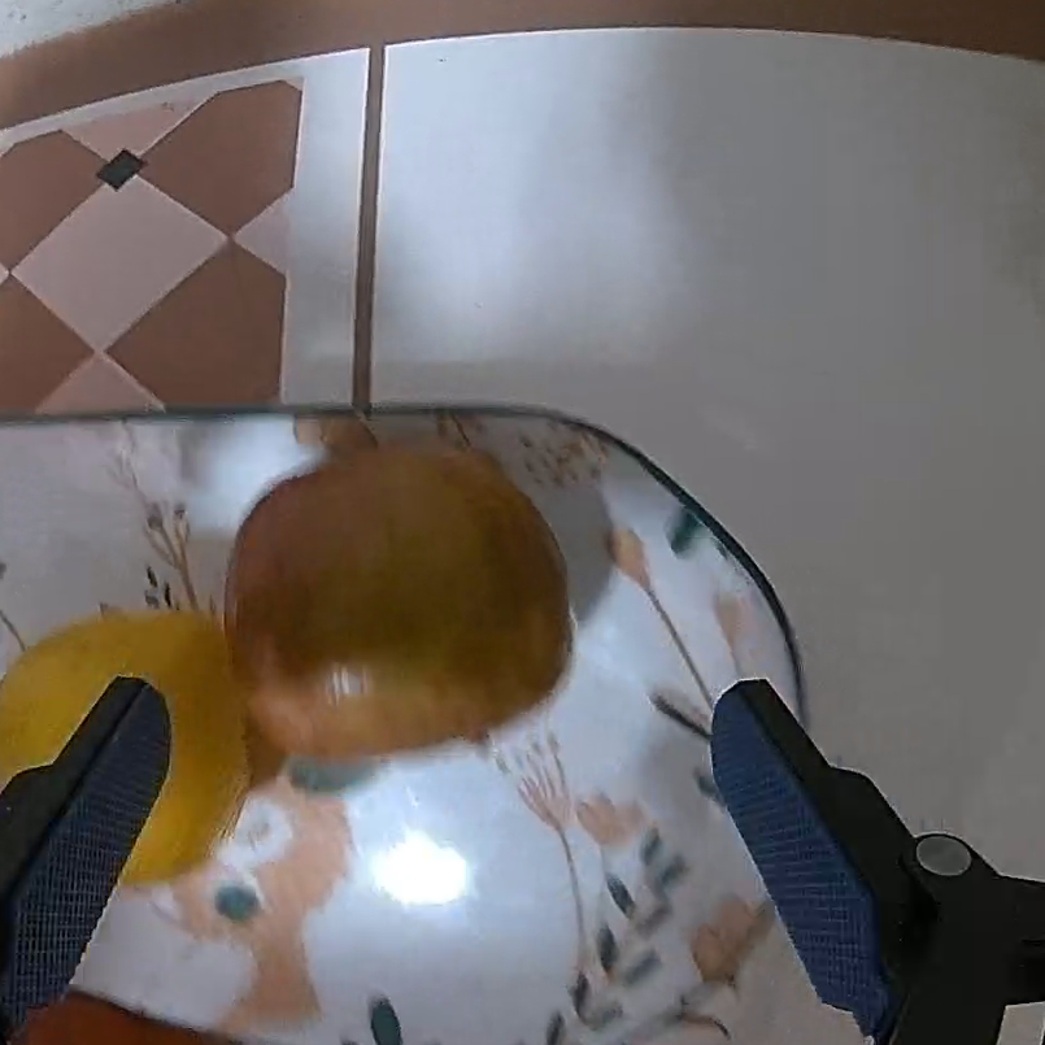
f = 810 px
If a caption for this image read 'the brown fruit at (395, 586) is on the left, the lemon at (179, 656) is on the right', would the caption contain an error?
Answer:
Yes
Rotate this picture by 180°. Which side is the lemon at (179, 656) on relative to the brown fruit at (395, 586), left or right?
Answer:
Right
